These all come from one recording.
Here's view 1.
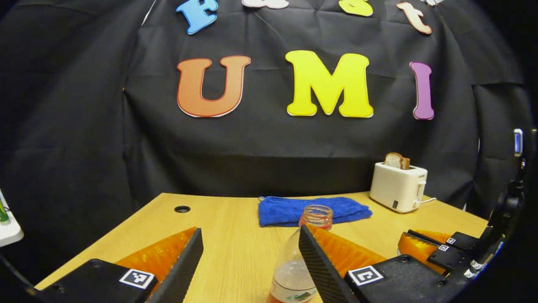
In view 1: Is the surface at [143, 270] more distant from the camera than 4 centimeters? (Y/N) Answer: Y.
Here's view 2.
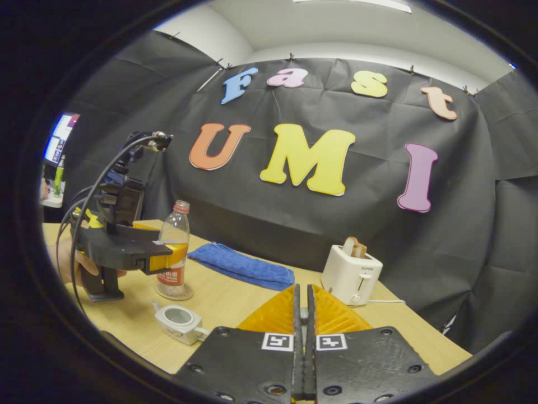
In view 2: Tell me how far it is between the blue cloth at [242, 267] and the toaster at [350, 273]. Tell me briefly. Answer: 33.9 centimeters or so.
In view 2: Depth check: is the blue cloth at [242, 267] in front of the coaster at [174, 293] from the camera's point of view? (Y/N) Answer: N.
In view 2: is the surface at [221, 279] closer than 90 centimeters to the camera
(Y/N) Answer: Y.
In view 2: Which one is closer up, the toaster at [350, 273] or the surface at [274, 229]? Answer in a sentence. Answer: The toaster at [350, 273] sits closer.
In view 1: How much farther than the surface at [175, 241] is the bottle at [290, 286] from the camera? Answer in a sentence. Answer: It's 3.2 centimeters farther away.
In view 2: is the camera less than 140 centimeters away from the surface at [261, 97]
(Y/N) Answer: Y.
